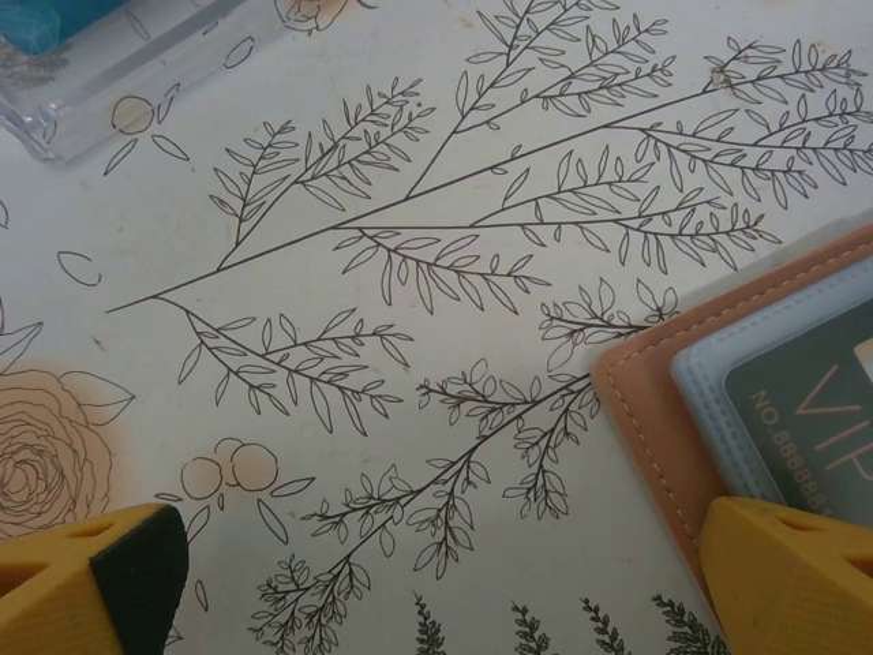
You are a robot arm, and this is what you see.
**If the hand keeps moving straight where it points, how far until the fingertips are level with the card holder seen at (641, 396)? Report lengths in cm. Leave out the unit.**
1.4

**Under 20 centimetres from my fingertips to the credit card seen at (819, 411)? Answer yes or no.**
Yes

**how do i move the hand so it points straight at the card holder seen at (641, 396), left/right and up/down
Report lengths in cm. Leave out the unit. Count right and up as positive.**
(3.6, 1.9)

